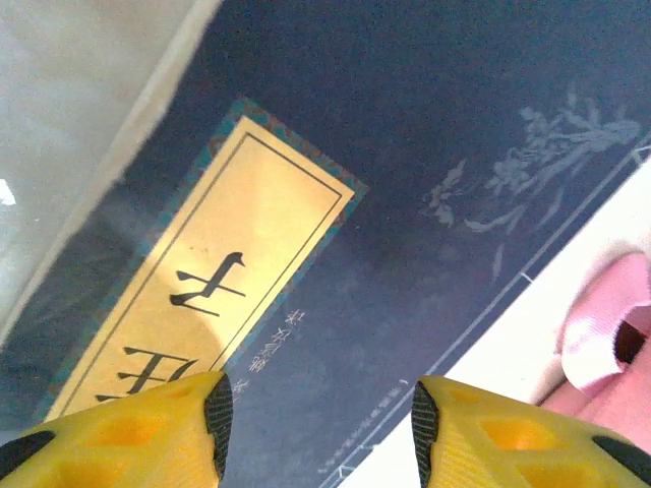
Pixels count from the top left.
**Question:** What's the distance from my viewpoint to the spot at pixel (317, 348), in mm?
**Answer:** 125 millimeters

**Question:** Is the spot at pixel (414, 184) nearer the camera than the spot at pixel (611, 379), or is it the reverse?
**Answer:** The spot at pixel (414, 184)

**Question:** Distance from camera: which is greater, the spot at pixel (593, 223) or the spot at pixel (474, 406)?
**Answer:** The spot at pixel (593, 223)

**Question:** between the spot at pixel (378, 427) and the spot at pixel (419, 437) which is further from camera
**Answer:** The spot at pixel (378, 427)

